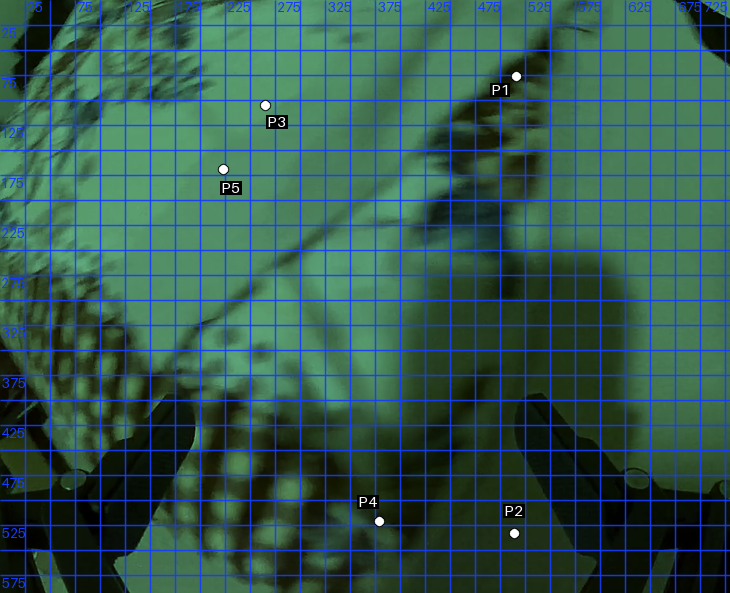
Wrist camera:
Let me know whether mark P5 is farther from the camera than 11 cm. Yep
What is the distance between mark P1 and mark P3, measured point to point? That's roughly 15.5 cm.
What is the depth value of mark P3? Somewhere near 21.8 cm.
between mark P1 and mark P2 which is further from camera It's mark P1.
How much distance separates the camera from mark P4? It's roughly 16.3 cm from the lens.
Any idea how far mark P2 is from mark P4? I'd say 6.5 cm.
